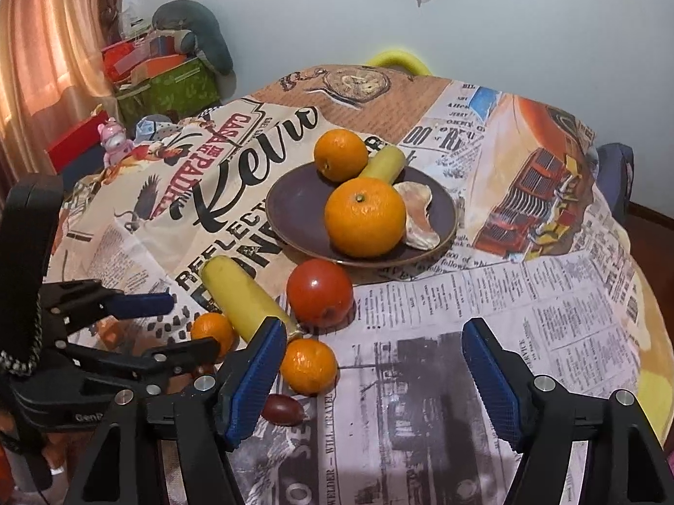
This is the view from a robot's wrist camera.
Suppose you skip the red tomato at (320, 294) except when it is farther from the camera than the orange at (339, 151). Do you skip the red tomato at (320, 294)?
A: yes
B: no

A: yes

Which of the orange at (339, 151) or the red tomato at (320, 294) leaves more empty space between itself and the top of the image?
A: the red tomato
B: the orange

A: the red tomato

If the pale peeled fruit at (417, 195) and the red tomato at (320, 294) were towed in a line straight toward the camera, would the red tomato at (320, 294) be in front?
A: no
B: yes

B: yes

